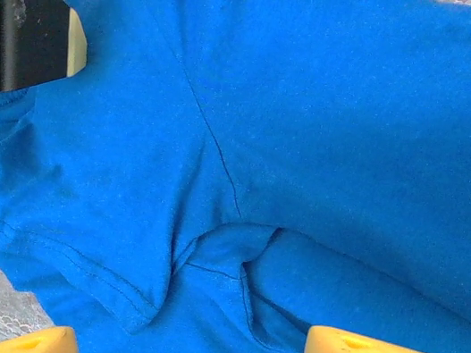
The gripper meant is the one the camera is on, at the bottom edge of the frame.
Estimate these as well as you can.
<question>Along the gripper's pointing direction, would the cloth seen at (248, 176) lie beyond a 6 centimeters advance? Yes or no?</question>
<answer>yes</answer>
